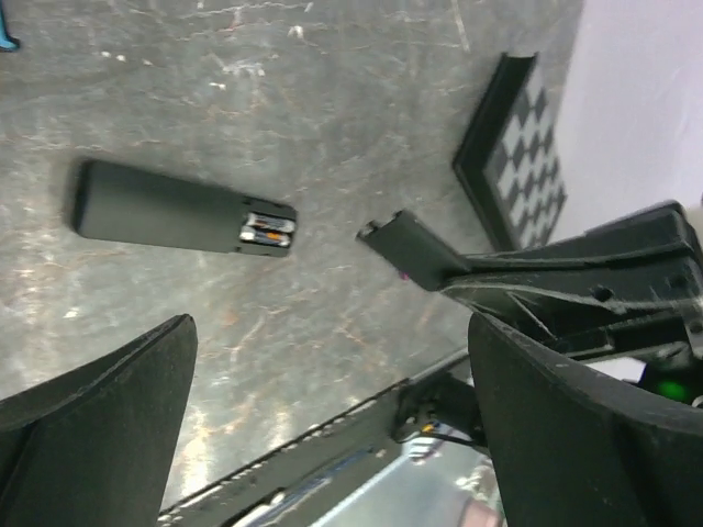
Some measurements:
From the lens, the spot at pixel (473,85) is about 51.4cm away.
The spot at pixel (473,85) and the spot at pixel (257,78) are 30.0cm apart.
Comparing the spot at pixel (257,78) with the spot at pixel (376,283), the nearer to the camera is the spot at pixel (257,78).
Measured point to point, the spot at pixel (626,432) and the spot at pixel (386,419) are 51.8cm apart.
